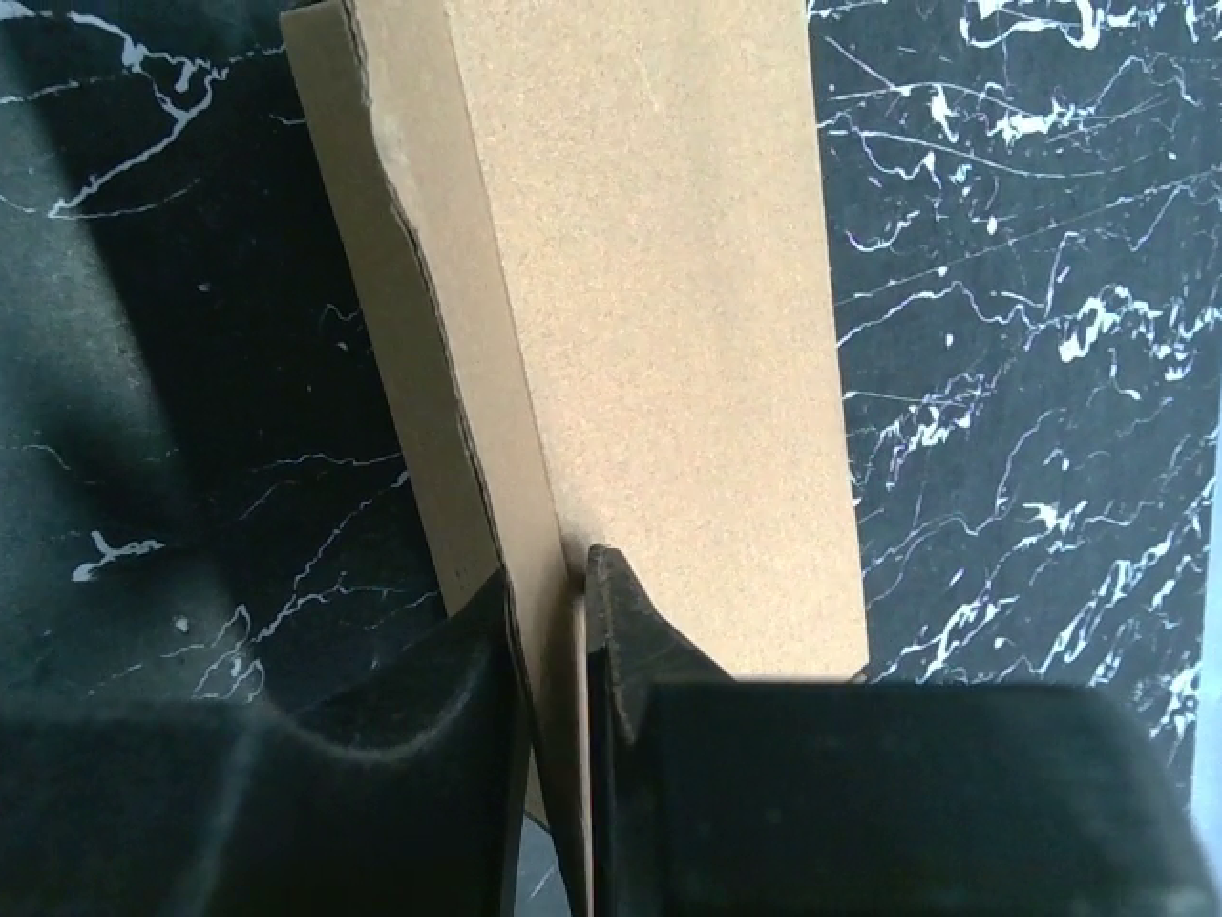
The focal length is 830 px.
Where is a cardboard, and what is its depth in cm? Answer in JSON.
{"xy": [564, 144], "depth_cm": 14.0}
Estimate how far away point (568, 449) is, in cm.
14.8
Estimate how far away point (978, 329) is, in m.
0.33
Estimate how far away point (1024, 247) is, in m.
0.34
